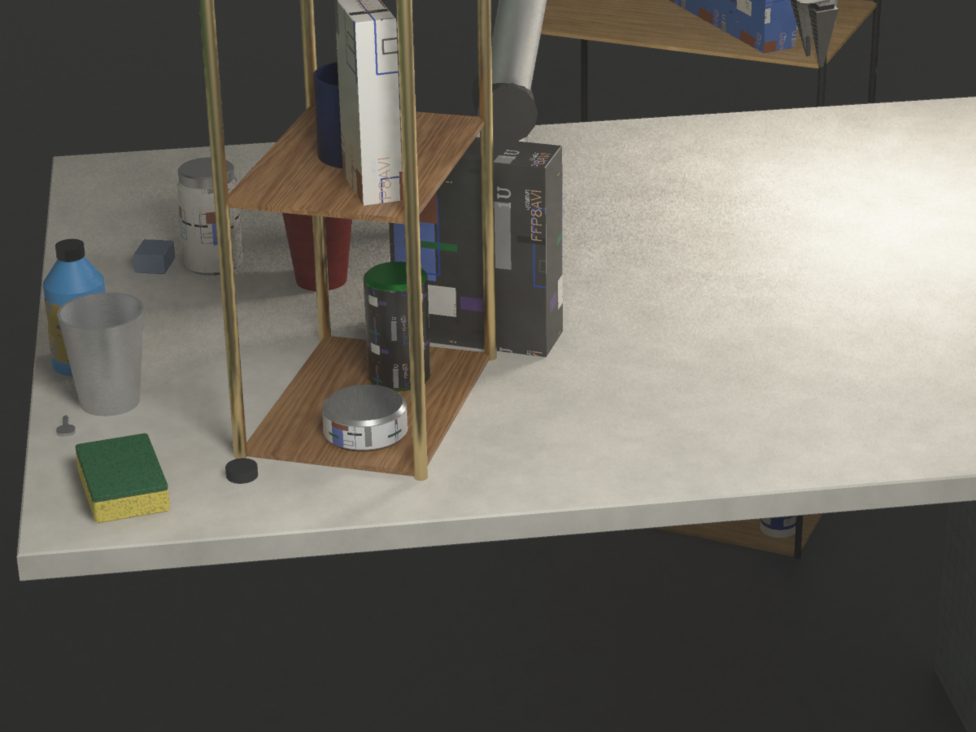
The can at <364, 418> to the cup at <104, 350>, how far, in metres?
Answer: 0.28 m
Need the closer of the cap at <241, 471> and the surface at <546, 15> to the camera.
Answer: the cap at <241, 471>
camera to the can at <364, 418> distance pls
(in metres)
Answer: 2.30 m
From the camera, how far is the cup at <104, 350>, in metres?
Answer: 2.35 m
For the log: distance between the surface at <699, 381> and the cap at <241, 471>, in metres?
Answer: 0.50 m
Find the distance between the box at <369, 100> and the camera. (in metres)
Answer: 2.13 m
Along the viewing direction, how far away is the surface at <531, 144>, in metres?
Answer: 2.46 m
